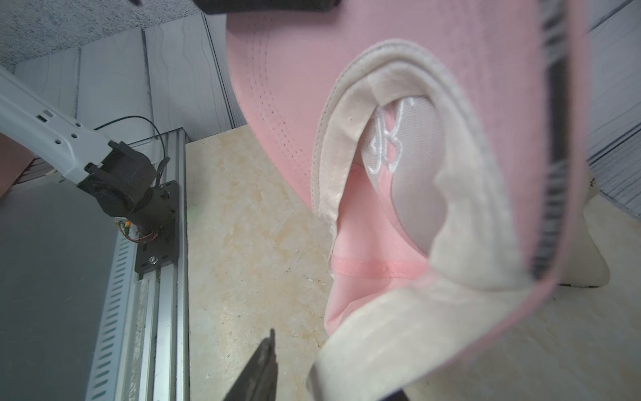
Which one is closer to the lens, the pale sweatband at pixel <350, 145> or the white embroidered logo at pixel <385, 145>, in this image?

white embroidered logo

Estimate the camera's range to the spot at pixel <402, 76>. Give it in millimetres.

81

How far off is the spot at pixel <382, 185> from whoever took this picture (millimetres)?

117

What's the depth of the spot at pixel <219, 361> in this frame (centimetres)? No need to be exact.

30

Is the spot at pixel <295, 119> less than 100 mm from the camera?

no

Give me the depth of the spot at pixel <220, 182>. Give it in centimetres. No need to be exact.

49

